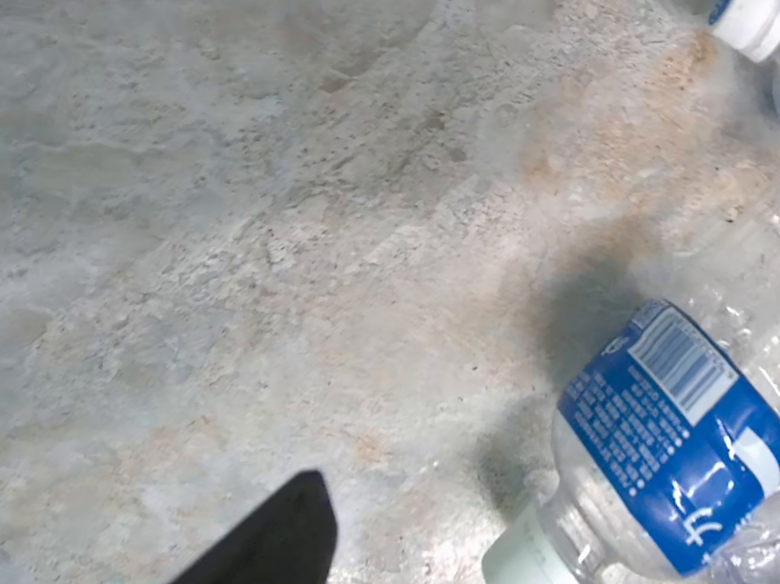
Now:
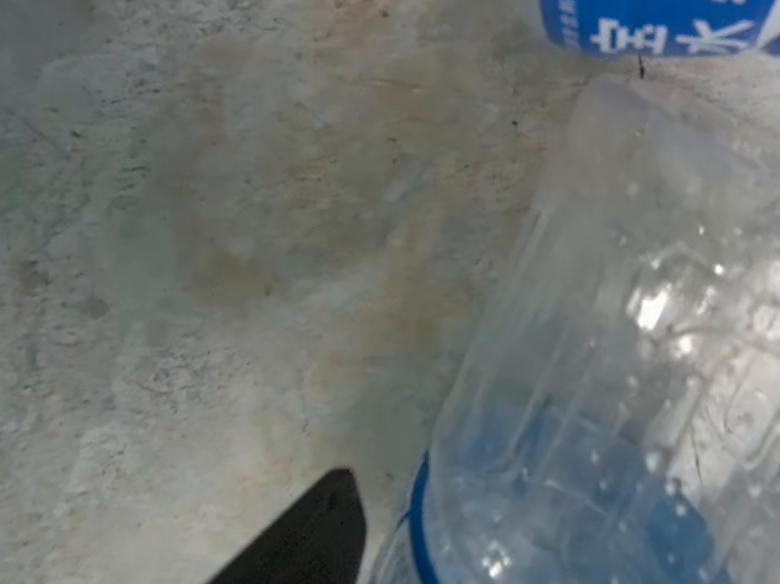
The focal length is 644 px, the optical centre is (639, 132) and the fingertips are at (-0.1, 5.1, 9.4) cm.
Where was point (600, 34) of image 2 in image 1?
out of view
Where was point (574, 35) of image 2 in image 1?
out of view
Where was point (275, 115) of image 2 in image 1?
[608, 106]
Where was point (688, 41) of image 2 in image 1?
out of view
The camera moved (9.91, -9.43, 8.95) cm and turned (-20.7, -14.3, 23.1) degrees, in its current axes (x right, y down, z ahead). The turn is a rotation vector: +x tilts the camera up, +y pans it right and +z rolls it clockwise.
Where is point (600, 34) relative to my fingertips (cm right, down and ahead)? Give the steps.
In image 1: out of view, so can't triangulate
Estimated depth ~ 8.2 cm
Right of the camera = (x - centre x) * depth / focal length = (600 - 639) * 8.2 / 644 = -0.5 cm
Down from the camera = (y - centre y) * depth / focal length = (34 - 132) * 8.2 / 644 = -1.2 cm
From the fingertips = (right, down, depth) - fingertips = (-0.5, -1.2, 8.2) - (-0.1, 5.1, 9.4) = (-0.4, -6.3, -1.2) cm
If I closed now, would that point be between the fingertips? no
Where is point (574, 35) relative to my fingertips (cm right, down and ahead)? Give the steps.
In image 1: out of view, so can't triangulate
Estimated depth ~ 8.4 cm
Right of the camera = (x - centre x) * depth / focal length = (574 - 639) * 8.4 / 644 = -0.8 cm
Down from the camera = (y - centre y) * depth / focal length = (35 - 132) * 8.4 / 644 = -1.3 cm
From the fingertips = (right, down, depth) - fingertips = (-0.8, -1.3, 8.4) - (-0.1, 5.1, 9.4) = (-0.7, -6.4, -1.0) cm
If I closed now, would that point be between the fingertips? no
